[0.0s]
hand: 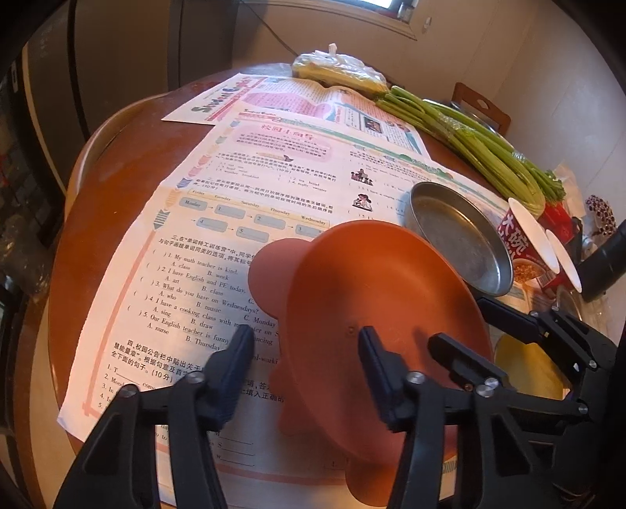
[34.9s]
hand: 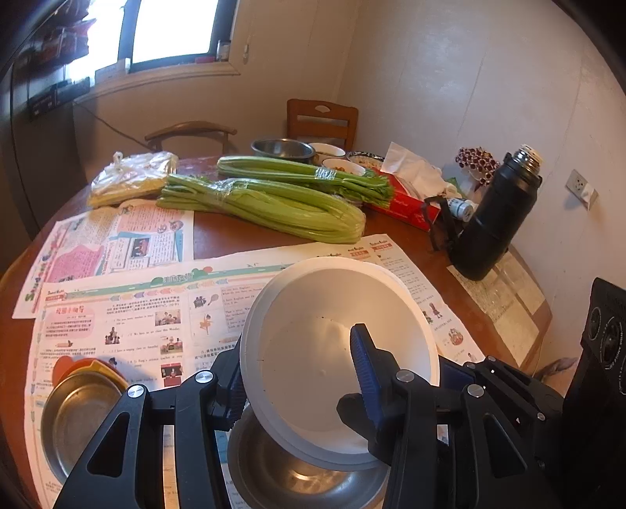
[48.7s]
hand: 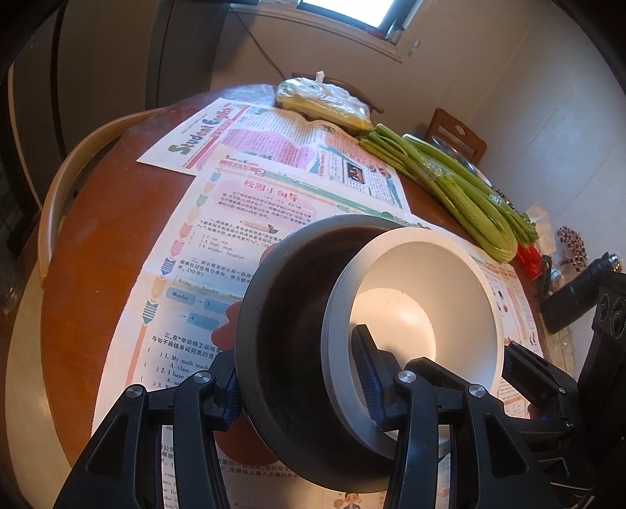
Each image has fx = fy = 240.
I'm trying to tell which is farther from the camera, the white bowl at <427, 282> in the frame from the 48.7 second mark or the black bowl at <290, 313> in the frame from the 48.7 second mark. white bowl
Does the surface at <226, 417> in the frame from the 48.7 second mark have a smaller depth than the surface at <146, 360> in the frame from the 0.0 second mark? yes
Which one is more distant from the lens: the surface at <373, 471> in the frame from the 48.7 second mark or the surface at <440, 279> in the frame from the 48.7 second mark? surface at <440, 279> in the frame from the 48.7 second mark
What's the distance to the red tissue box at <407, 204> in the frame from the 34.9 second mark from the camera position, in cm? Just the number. 47.9
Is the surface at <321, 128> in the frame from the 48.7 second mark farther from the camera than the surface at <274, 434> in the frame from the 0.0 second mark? yes
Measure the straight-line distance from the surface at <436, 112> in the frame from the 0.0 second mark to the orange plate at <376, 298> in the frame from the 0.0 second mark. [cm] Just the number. 41.1
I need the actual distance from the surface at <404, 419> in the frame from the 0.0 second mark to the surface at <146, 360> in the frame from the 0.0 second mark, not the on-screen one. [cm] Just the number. 12.8
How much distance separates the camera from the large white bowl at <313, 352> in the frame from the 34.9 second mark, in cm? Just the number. 14.3
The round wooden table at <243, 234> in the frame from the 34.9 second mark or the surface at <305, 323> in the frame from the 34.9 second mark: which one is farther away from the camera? round wooden table at <243, 234> in the frame from the 34.9 second mark
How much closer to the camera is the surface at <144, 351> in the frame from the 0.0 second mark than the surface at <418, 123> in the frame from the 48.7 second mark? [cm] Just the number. 103.0
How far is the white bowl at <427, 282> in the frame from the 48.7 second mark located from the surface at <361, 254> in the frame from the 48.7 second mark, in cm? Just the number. 5.9
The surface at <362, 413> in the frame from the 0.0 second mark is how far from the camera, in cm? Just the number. 10.7
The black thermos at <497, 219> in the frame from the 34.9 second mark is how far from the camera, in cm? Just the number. 33.3
